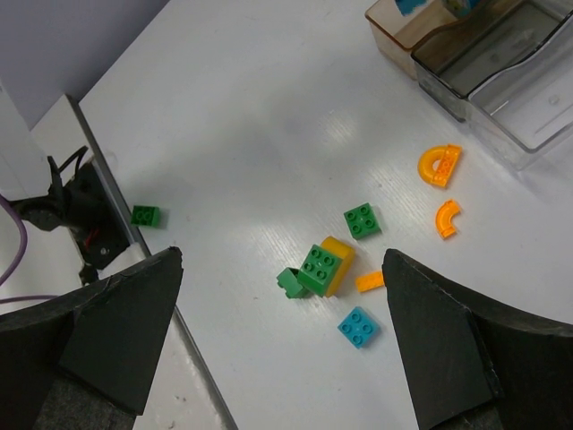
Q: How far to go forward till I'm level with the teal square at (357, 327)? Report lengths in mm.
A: ~66 millimetres.
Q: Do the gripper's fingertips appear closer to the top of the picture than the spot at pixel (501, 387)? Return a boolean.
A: True.
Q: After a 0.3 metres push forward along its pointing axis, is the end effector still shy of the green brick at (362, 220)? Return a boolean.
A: False
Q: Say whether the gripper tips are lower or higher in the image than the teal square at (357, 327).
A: Higher.
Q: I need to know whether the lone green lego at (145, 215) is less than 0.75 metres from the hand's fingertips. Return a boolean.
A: True
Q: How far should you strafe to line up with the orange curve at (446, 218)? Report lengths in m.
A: 0.167 metres right.
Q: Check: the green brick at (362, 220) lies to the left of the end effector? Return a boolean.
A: False
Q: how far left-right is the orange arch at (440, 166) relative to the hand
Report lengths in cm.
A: 16.5 centimetres right.
